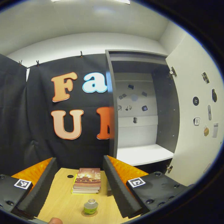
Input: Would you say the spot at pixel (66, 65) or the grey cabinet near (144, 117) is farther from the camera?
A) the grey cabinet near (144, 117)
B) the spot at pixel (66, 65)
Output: B
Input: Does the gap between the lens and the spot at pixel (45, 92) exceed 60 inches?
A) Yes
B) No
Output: B
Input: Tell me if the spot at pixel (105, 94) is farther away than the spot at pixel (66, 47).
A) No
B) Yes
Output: A
